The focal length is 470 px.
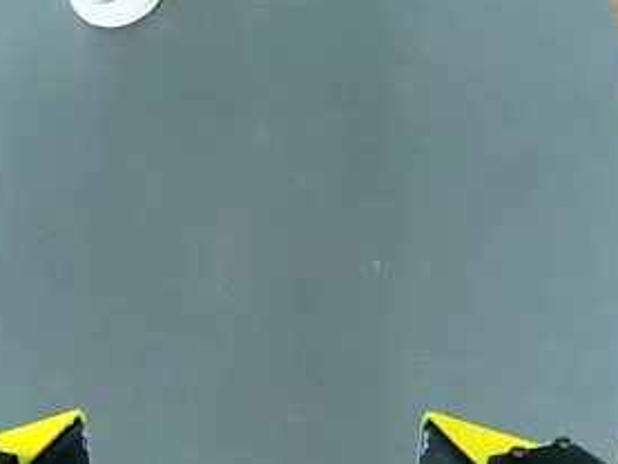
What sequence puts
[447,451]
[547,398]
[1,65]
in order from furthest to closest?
[547,398] > [1,65] > [447,451]

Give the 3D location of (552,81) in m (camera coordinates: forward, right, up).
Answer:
(0.359, 0.217, 0.131)

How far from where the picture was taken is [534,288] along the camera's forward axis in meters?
0.348

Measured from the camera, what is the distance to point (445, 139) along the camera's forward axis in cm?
34.3

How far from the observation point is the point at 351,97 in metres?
0.336

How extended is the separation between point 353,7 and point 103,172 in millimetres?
230

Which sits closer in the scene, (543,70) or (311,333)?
(311,333)

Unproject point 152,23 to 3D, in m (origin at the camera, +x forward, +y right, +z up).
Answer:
(0.322, -0.116, 0.162)

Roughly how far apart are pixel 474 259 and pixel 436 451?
271 mm

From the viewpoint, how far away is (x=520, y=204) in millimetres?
349

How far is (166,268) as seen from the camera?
1.039 feet

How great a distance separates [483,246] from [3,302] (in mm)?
371

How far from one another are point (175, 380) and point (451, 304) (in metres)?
0.211

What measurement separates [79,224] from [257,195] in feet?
0.434

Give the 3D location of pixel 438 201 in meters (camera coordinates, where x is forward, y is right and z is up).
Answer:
(0.341, 0.097, 0.022)

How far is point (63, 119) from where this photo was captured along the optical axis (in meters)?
0.312

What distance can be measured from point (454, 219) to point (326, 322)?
121mm

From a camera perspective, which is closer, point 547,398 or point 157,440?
point 157,440

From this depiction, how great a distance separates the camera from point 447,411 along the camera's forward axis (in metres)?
0.337

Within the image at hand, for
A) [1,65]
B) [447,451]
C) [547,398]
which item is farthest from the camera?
[547,398]

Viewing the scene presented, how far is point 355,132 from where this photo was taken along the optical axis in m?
0.335

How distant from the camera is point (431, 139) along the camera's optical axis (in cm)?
34.2
